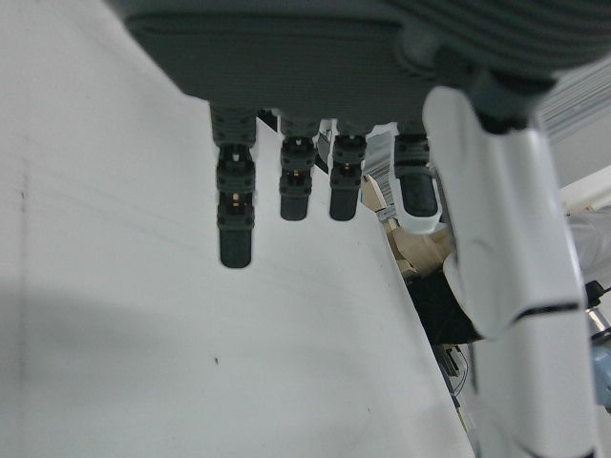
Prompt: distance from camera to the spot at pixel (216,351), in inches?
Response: The z-distance from the camera to the spot at pixel (216,351) is 19.1 inches.

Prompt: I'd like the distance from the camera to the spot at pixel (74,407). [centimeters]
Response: The spot at pixel (74,407) lies at roughly 32.1 centimeters from the camera.

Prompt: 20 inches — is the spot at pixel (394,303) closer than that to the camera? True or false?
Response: false

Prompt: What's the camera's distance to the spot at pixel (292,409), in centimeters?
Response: The range from the camera to the spot at pixel (292,409) is 56.1 centimeters.

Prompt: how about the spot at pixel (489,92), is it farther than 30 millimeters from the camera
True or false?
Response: true

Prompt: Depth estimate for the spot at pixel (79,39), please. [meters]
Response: The camera is separated from the spot at pixel (79,39) by 0.527 meters.

